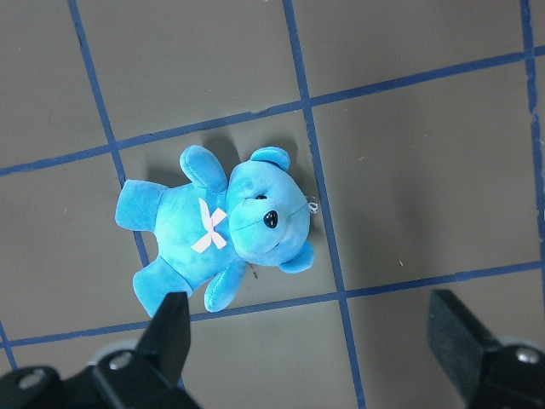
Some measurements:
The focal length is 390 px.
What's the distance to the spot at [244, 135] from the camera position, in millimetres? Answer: 455 mm.
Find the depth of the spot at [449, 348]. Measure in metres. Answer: 0.125 m.
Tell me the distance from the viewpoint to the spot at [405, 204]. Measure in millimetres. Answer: 450 mm.
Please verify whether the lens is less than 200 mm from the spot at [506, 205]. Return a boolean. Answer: False
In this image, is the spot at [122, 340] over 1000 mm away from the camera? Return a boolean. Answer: False
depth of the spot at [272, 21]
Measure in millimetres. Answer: 433 mm.
